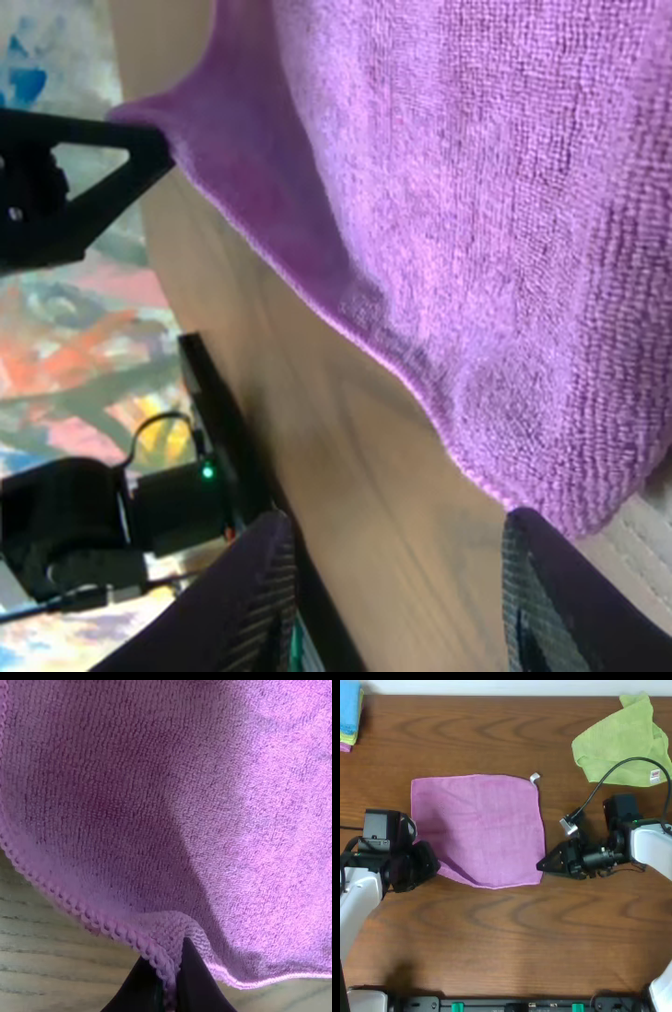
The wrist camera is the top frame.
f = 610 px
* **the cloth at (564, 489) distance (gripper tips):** 3.6 cm
